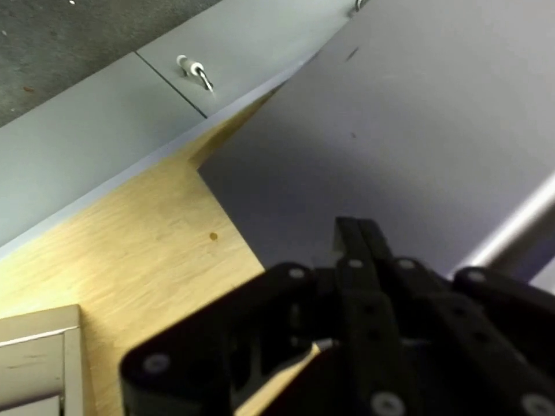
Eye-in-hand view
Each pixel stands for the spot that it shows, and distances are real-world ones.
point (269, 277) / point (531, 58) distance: 18.0 cm
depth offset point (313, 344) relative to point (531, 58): -8.0 cm
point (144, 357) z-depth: 9.4 cm
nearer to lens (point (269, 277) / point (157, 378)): point (157, 378)
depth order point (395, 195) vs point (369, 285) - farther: point (395, 195)
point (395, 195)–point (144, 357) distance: 15.8 cm
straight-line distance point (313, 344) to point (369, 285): 2.8 cm
